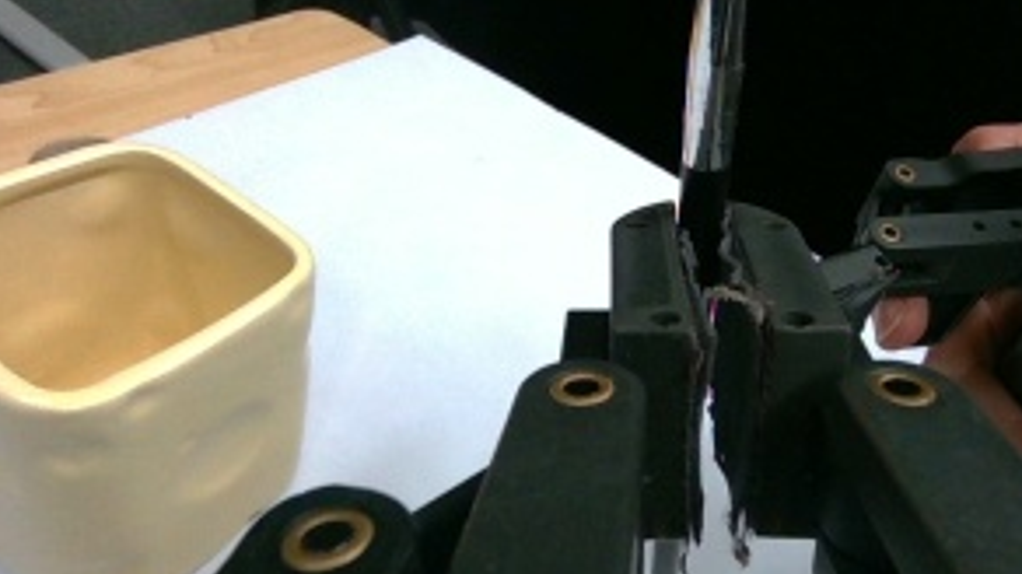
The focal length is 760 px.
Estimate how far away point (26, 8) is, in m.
1.467
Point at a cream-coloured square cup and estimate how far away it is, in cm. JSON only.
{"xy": [99, 288], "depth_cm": 24.7}
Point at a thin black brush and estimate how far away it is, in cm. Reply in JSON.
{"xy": [715, 43], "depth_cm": 9.1}
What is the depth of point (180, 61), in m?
0.491
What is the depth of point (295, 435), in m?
0.254
